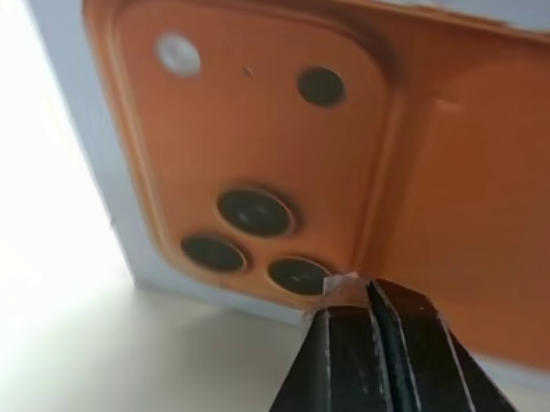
The point at 382,171 is how far from the camera? Answer in a sentence. Answer: In camera coordinates, the point at 382,171 has a depth of 78 millimetres.
Is the point at 143,25 or the point at 154,280 the nearer one? Answer in a sentence. Answer: Between the point at 143,25 and the point at 154,280, the one that comes first in depth is the point at 143,25.
Give me the range from the camera to the point at 420,189. Answer in a sentence. Answer: The range from the camera to the point at 420,189 is 78 millimetres.
what depth is the point at 102,24 at
Answer in a sentence. Answer: The point at 102,24 sits 76 millimetres from the camera.
